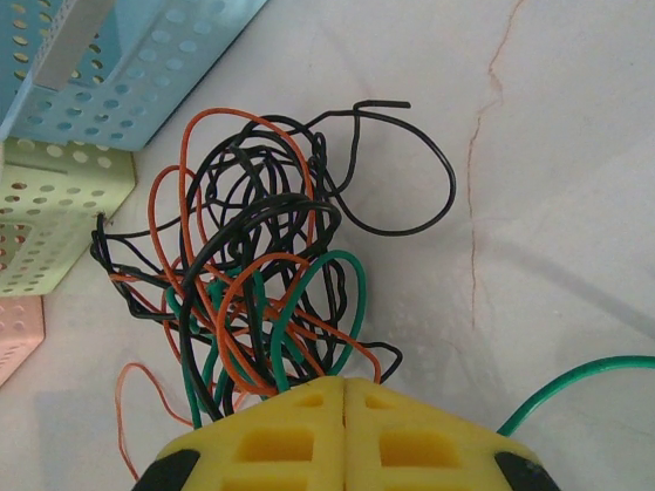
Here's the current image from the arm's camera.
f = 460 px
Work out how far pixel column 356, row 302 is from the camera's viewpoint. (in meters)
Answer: 0.185 meters.
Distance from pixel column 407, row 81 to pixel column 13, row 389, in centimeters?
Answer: It's about 54.1 centimeters.
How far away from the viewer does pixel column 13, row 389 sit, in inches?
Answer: 19.9 inches from the camera.
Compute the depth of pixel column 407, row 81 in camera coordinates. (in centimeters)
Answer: It's 17.5 centimeters away.
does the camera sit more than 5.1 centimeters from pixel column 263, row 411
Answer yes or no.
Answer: Yes
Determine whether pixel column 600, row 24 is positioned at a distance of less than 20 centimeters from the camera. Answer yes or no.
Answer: Yes
